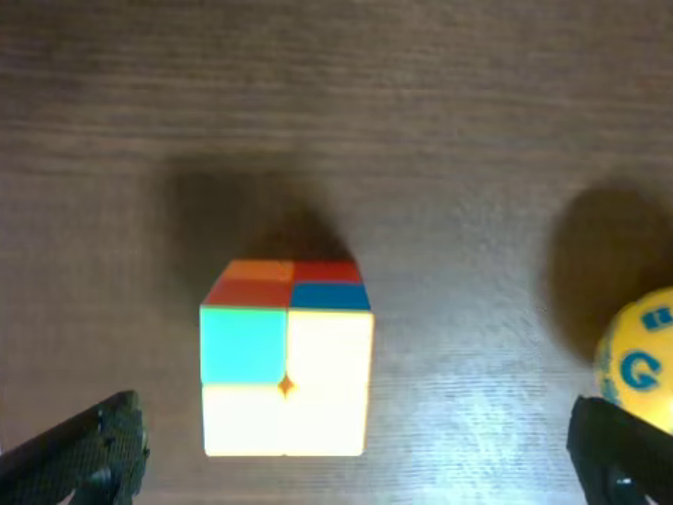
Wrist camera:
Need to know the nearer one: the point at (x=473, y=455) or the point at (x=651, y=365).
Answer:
the point at (x=651, y=365)
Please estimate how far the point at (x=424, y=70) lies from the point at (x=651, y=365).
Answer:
~0.130 m
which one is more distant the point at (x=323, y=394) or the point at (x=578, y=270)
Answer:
the point at (x=578, y=270)
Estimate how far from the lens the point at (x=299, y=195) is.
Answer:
~0.173 m
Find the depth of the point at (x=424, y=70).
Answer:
~0.163 m
